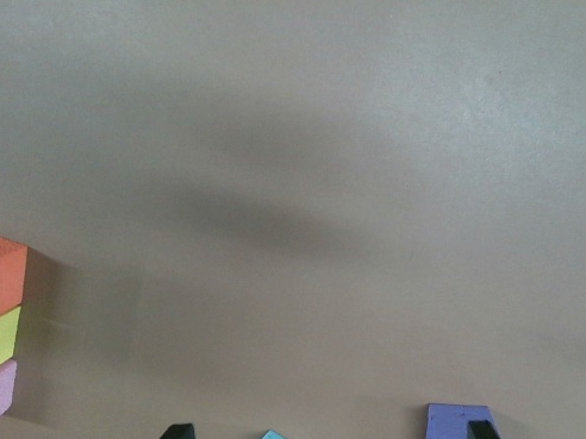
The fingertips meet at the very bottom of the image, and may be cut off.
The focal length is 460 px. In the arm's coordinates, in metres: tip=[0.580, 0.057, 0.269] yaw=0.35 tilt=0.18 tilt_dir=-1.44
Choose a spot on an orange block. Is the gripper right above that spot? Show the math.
Orange block: pixel (1, 257)
Spot straight below the gripper: (360, 238)
Gap right in the picture ≈ -0.317 m
Gap up in the picture ≈ -0.007 m
Picture right, in the arm's axes = (cos(yaw), sin(yaw)) = (cos(0.35), sin(0.35)) = (0.939, 0.343)
Picture up, in the arm's axes = (-sin(yaw), cos(yaw)) = (-0.343, 0.939)
Move = gap right · picture right + gap up · picture up = -0.317 · (0.939, 0.343) + (-0.007) · (-0.343, 0.939) = (-0.295, -0.115) m
New position = tip + move = (0.580, 0.057) + (-0.295, -0.115) = (0.285, -0.058) m
Length of the move = √((-0.295)² + (-0.115)²) = 0.317 m
Lined up (within 0.02 m)? 0.317 ≥ 0.02, so no
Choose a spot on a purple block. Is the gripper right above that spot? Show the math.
Purple block: pixel (447, 419)
Spot straight below the gripper: (360, 238)
Gap right in the picture ≈ 0.084 m
Gap up in the picture ≈ -0.181 m
Picture right, in the arm's axes = (cos(yaw), sin(yaw)) = (cos(0.35), sin(0.35)) = (0.939, 0.343)
Picture up, in the arm's axes = (-sin(yaw), cos(yaw)) = (-0.343, 0.939)
Move = gap right · picture right + gap up · picture up = 0.084 · (0.939, 0.343) + (-0.181) · (-0.343, 0.939) = (0.141, -0.141) m
New position = tip + move = (0.580, 0.057) + (0.141, -0.141) = (0.721, -0.084) m
Length of the move = √(0.141² + (-0.141)²) = 0.199 m
Lined up (within 0.02 m)? 0.199 ≥ 0.02, so no
